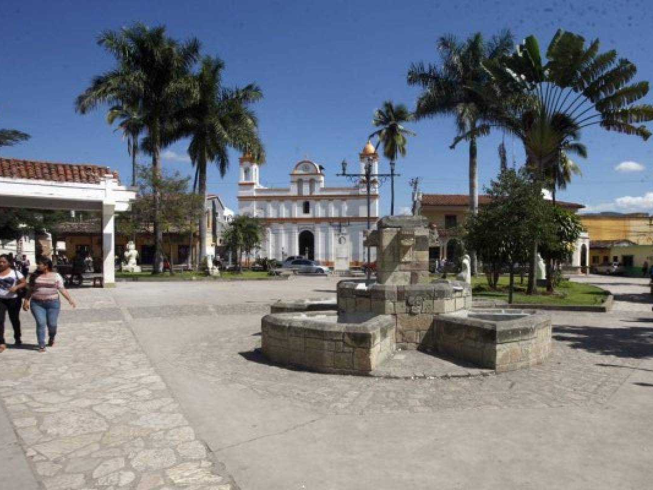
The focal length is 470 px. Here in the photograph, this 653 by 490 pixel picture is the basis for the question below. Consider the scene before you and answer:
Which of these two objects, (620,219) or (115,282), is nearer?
(115,282)

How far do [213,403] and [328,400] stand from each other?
123 cm

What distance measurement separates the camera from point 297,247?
5234cm

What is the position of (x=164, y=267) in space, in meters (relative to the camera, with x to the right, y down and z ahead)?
(-10.17, 1.45, 30.28)

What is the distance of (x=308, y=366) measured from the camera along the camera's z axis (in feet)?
21.6

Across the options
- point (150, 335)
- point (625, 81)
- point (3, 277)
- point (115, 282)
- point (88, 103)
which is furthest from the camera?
point (88, 103)

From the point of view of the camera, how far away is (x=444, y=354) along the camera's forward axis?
23.9ft

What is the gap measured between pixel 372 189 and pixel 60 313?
1603 inches

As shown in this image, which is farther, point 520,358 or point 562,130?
point 562,130

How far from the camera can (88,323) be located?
10.6m

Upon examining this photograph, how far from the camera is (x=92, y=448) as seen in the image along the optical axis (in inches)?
156

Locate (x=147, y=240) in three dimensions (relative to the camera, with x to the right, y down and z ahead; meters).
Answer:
(-17.79, -0.45, 47.91)

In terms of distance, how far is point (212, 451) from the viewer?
154 inches

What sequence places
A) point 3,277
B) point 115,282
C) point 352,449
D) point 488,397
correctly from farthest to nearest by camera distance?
point 115,282
point 3,277
point 488,397
point 352,449

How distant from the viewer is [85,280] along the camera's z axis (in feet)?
76.8

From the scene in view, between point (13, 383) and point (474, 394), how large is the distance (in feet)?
17.9

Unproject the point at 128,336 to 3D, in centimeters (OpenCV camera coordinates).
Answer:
(-372, 172, 906)

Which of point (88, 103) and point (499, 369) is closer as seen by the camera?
point (499, 369)

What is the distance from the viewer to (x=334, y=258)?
51528 millimetres

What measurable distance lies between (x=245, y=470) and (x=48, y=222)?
125 feet

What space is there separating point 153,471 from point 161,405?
154cm

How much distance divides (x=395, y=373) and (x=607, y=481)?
3041 millimetres

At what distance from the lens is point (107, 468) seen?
3.61m
